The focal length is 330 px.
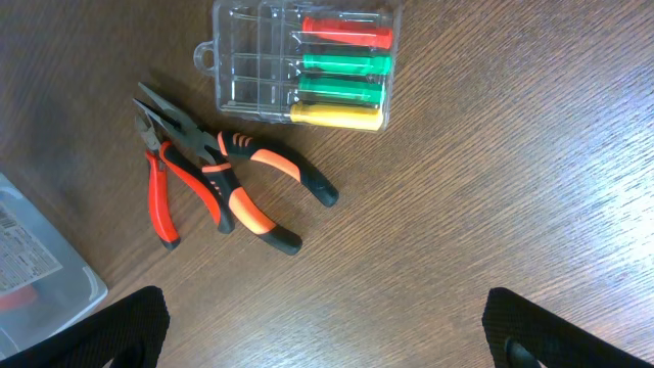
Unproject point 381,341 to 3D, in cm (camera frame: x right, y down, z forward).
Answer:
(4.4, 12.3, 25.4)

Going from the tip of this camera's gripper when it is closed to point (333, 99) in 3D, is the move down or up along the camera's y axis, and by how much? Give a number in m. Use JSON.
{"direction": "up", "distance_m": 0.085}

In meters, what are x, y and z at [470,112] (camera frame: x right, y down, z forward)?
(0.086, -0.041, 0.193)

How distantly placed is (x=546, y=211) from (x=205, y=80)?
23.7 centimetres

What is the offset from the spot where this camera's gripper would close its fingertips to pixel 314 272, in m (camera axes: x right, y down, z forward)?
(-0.007, 0.034, 0.159)

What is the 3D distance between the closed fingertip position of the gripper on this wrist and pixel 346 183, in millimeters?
137

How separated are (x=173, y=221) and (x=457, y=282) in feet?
0.743

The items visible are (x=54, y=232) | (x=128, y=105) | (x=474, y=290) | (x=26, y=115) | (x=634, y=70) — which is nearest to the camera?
(x=634, y=70)

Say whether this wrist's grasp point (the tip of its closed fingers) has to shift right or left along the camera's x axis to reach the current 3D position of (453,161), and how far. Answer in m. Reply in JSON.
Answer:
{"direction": "right", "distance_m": 0.080}

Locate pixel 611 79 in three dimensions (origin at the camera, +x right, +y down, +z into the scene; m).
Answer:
(0.150, -0.054, 0.171)

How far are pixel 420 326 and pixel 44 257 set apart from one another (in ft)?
1.092

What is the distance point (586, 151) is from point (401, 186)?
103 millimetres

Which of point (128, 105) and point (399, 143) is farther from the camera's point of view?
point (128, 105)

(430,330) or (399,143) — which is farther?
(430,330)

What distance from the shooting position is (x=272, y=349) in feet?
0.942

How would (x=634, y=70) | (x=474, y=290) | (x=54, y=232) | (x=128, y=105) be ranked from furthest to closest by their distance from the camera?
(x=54, y=232), (x=128, y=105), (x=474, y=290), (x=634, y=70)

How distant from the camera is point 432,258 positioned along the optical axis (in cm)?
22.5

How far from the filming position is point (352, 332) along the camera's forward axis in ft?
0.851

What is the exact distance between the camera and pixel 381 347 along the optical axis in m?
0.256

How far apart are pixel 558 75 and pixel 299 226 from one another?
0.183 metres

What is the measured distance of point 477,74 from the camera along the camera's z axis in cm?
18.7

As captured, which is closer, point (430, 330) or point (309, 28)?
point (309, 28)

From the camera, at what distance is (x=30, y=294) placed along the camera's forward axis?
27.4 centimetres

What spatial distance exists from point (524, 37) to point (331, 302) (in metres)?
0.214

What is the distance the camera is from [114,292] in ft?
1.063

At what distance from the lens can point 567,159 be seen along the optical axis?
186mm

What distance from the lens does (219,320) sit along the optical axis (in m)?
0.295
